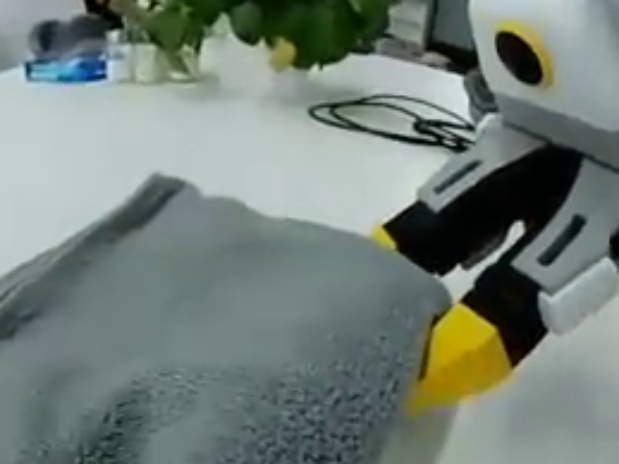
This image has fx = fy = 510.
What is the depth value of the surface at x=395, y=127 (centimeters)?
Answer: 65.1 centimeters
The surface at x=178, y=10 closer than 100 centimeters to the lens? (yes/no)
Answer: Yes
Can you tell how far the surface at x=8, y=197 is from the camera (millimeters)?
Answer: 332 millimeters
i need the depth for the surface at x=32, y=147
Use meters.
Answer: 0.440 meters
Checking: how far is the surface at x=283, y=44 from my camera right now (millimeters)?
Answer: 649 millimeters
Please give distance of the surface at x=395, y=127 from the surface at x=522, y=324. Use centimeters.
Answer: 51.9 centimeters
